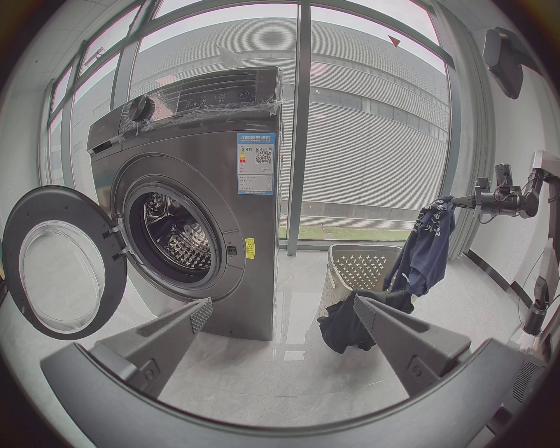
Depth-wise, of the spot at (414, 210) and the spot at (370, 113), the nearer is the spot at (370, 113).
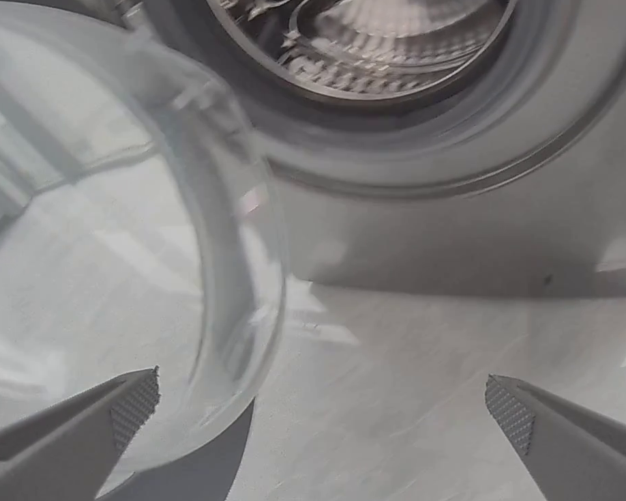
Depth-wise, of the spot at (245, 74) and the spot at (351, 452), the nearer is the spot at (245, 74).
